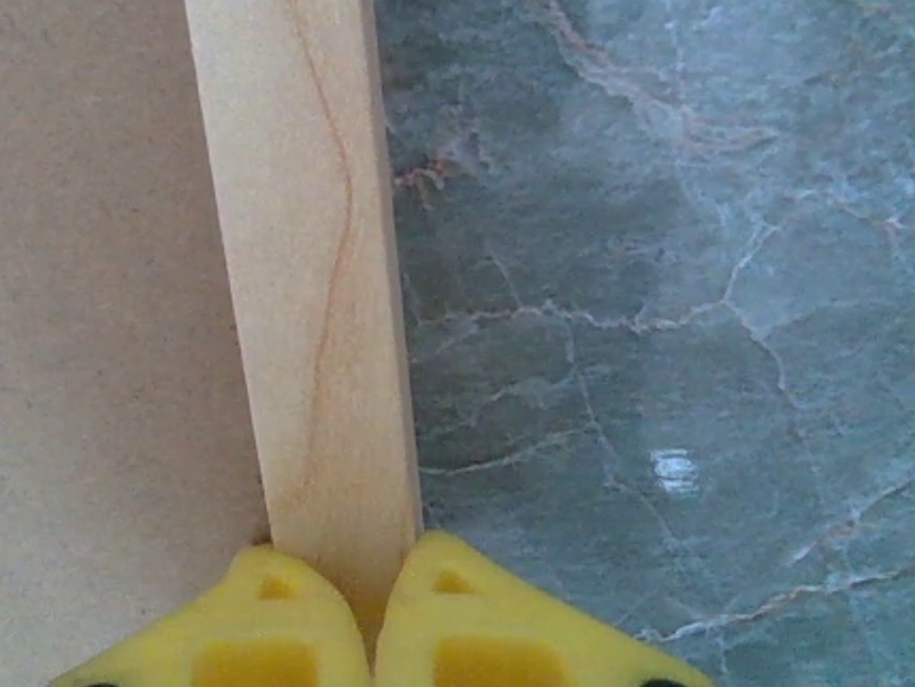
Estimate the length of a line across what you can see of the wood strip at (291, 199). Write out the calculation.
Physical size ≈ 1.7 cm
Edge pixels: (217, 207), (389, 189)
Size in pixels = √((389 − 217)² + (207 − 189)²) = 173 px
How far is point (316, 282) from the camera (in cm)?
8.1
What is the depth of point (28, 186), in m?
0.095
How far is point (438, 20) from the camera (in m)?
0.084
